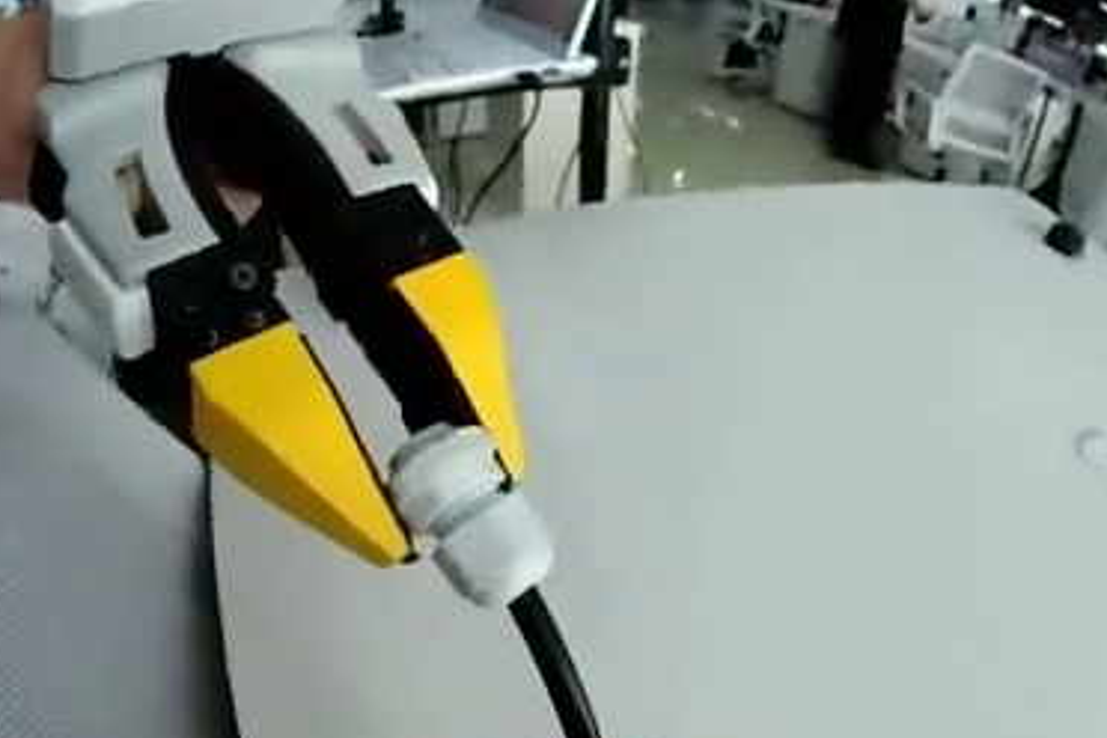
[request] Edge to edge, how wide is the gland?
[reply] around 1.9 centimetres
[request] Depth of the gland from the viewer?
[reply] around 10.3 centimetres
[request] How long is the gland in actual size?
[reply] around 3.3 centimetres
